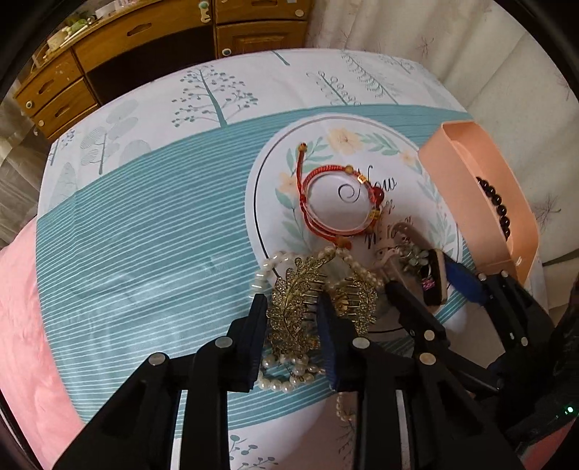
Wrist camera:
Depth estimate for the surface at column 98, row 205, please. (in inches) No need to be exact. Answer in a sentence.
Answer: In camera coordinates, the surface at column 98, row 205 has a depth of 5in.
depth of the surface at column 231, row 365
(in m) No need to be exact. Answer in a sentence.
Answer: The surface at column 231, row 365 sits 0.07m from the camera.
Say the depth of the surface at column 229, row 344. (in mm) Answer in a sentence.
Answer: From where the picture was taken, the surface at column 229, row 344 is about 77mm away.
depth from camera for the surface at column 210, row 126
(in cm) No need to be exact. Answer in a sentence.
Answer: The depth of the surface at column 210, row 126 is 17cm.
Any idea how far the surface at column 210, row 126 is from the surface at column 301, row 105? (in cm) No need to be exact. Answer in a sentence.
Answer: The direct distance between the surface at column 210, row 126 and the surface at column 301, row 105 works out to 9cm.
